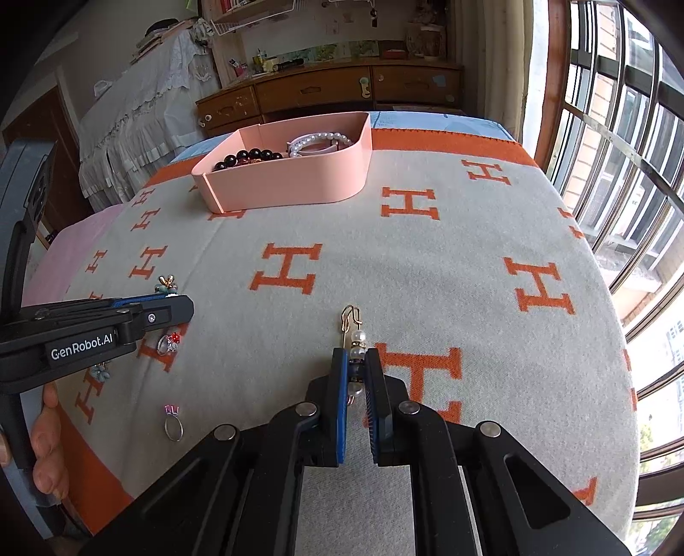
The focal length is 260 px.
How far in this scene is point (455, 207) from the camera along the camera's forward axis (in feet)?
0.636

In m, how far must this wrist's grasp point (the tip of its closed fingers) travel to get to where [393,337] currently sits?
0.026

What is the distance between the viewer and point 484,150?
0.259m

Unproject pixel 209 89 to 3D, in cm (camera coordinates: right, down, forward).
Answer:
(-78.2, -113.1, 98.9)

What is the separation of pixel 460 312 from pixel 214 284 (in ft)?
0.546

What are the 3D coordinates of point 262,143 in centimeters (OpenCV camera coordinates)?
(-11.2, -19.1, 29.1)

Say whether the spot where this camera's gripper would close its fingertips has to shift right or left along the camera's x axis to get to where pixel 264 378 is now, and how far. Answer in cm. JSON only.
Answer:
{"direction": "left", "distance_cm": 4.6}

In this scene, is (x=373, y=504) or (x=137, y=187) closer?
(x=373, y=504)

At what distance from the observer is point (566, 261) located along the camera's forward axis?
14.8cm

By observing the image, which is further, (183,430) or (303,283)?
(303,283)

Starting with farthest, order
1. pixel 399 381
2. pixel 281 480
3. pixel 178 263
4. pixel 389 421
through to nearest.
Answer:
pixel 178 263, pixel 399 381, pixel 389 421, pixel 281 480

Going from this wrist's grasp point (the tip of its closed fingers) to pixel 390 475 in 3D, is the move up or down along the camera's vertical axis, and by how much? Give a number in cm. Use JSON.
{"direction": "down", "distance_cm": 4.5}

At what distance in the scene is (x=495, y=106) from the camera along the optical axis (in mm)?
452

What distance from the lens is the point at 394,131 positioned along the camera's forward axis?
30.7 centimetres

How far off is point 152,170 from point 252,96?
2.662 ft

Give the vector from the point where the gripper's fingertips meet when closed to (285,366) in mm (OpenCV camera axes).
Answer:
(-34, 4, 4)

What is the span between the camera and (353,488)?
92 mm

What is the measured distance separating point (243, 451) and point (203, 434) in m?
0.079

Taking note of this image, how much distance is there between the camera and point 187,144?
1061 mm

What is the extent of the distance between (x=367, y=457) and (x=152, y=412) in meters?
0.135

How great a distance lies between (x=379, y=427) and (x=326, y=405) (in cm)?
1.9

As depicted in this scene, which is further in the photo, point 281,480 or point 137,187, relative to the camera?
point 137,187

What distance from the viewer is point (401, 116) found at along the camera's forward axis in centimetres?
36.1

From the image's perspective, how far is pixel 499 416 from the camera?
0.101 meters

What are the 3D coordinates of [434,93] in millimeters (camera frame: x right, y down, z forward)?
(333, -761, 761)

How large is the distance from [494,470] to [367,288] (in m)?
0.122

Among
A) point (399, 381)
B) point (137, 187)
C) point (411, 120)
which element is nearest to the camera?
point (399, 381)
